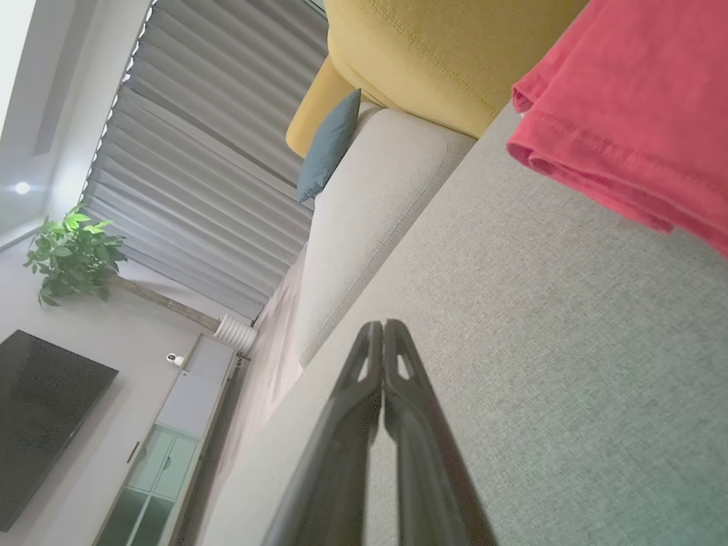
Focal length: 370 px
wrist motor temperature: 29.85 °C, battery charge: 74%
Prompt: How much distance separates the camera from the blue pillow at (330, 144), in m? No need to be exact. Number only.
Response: 1.7

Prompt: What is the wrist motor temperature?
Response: 29.85 °C

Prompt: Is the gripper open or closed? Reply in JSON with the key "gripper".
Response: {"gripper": "closed"}

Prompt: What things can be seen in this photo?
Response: Sofa, cushions, folded cloth, plant, television, cabinet, curtains, gripper

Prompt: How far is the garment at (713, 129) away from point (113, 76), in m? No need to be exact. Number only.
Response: 4.3

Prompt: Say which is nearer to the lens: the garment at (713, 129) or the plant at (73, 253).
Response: garment

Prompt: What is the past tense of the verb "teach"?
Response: Taught

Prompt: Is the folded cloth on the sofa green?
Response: No, it's red.

